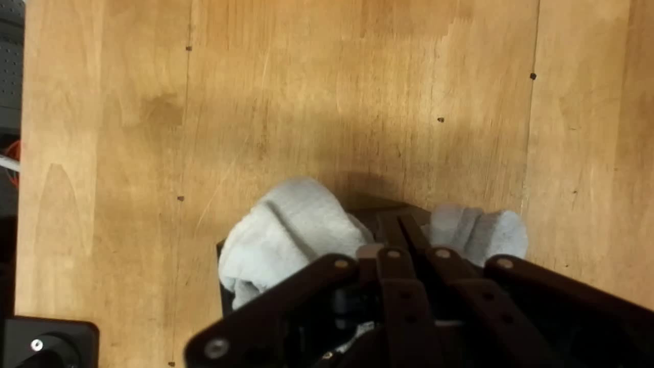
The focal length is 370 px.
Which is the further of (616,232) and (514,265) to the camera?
(616,232)

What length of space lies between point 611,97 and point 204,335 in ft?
1.24

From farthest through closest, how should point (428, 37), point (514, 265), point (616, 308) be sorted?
point (428, 37) > point (514, 265) > point (616, 308)

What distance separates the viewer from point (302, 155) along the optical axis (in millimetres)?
334

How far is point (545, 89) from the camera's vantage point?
1.070 ft

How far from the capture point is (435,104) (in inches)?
12.96

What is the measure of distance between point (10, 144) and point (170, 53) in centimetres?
120.5

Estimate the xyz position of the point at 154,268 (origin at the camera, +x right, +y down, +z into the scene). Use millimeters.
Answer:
(-158, 75, 341)

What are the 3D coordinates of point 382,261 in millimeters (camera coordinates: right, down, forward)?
(18, 25, 122)

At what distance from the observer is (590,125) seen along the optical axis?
32.6 centimetres

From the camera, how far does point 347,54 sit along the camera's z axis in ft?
1.08

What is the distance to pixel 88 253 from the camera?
342 millimetres

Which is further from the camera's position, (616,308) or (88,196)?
(88,196)

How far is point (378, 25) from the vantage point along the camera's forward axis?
328mm

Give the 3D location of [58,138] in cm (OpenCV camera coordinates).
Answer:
(-24.4, -4.3, 33.9)

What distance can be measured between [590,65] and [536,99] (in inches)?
2.12

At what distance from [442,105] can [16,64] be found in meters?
1.16

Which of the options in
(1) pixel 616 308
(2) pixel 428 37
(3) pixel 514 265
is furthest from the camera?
(2) pixel 428 37

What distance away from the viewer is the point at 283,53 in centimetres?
33.1

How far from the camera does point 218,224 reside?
33.8 centimetres

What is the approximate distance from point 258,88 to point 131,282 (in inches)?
8.32

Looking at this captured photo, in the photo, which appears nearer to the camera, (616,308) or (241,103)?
(616,308)

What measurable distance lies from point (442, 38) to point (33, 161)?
38.3 centimetres
